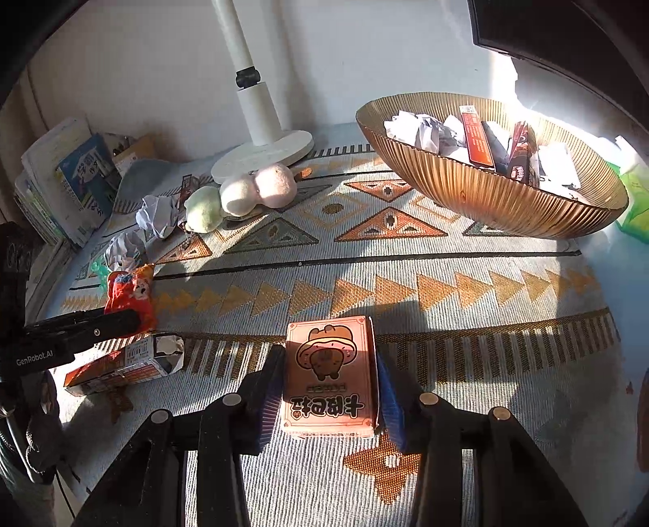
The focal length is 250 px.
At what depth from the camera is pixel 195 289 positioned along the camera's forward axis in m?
0.185

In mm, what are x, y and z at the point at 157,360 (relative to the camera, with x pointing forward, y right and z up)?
(132, -112, -48)

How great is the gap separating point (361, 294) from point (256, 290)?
73 mm

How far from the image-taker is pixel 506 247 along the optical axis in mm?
151

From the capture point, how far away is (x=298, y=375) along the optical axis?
10.6 cm

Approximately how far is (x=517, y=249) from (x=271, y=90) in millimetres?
415

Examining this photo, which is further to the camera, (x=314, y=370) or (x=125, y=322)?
(x=125, y=322)

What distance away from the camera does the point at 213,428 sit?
0.061 metres

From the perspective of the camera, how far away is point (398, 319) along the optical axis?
13.8cm

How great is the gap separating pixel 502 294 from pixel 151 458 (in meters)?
0.187

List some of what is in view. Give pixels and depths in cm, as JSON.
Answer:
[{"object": "ribbed amber bowl", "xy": [479, 190], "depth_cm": 10.4}]

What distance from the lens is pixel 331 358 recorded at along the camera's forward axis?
0.354ft

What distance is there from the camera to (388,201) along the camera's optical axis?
0.206 metres

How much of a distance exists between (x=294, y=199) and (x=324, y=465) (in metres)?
0.221

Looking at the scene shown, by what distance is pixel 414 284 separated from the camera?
14.9 centimetres

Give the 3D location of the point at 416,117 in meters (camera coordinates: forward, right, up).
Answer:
(0.145, 0.066, 0.126)

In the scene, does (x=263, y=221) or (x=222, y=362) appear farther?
(x=263, y=221)

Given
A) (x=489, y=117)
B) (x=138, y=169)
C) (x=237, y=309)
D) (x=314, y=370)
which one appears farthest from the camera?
(x=138, y=169)
